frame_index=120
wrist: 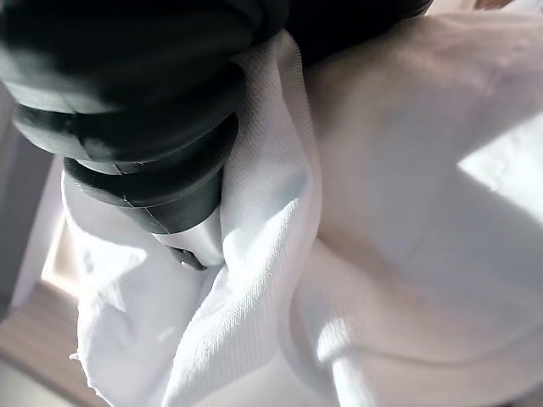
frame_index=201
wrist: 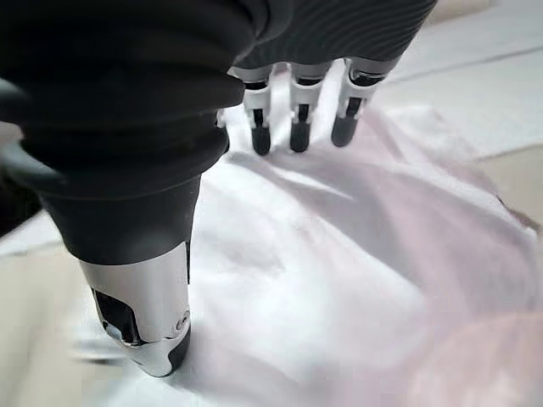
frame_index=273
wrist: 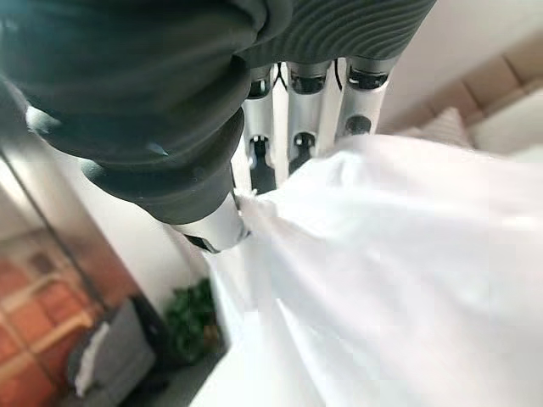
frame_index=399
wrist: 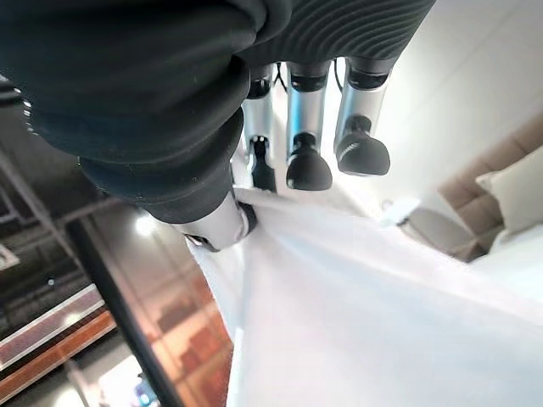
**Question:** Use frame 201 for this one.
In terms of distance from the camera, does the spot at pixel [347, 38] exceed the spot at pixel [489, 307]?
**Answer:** No.

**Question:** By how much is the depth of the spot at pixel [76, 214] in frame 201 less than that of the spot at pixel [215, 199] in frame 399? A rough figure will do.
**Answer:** 38 mm.

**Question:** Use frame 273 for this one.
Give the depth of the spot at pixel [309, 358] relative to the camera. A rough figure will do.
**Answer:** 116 mm.

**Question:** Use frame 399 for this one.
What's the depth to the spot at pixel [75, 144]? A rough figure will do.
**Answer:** 62 mm.

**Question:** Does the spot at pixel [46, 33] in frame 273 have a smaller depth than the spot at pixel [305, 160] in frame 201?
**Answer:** Yes.

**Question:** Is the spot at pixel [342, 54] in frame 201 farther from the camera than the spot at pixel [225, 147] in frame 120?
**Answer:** Yes.

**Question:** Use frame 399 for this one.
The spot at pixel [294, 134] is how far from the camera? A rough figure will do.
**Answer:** 147 mm.

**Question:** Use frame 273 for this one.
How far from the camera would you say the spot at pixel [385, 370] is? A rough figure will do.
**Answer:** 113 mm.

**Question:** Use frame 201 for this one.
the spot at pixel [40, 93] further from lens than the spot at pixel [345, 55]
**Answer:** No.

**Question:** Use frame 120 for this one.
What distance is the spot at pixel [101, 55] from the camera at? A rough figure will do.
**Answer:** 46 mm.

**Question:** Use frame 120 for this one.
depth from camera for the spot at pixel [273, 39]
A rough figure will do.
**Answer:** 63 mm.

